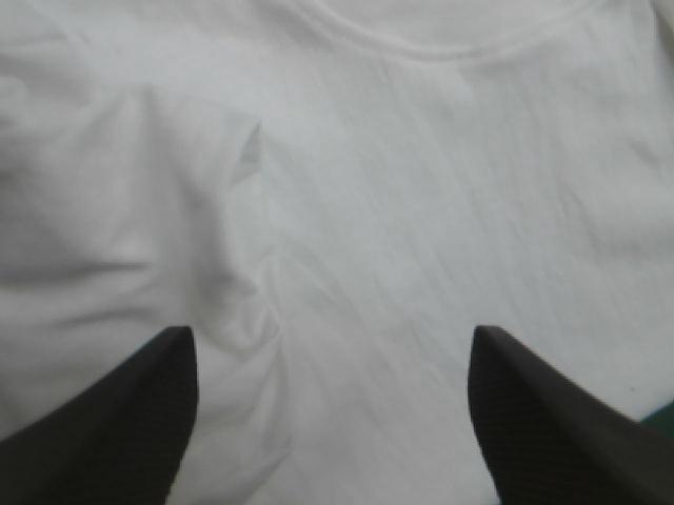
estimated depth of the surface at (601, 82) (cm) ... 20.8
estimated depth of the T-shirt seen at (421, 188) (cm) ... 18.8
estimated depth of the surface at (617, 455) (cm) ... 7.0
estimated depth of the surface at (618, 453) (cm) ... 7.0
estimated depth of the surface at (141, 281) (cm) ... 16.1
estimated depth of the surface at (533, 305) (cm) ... 21.1
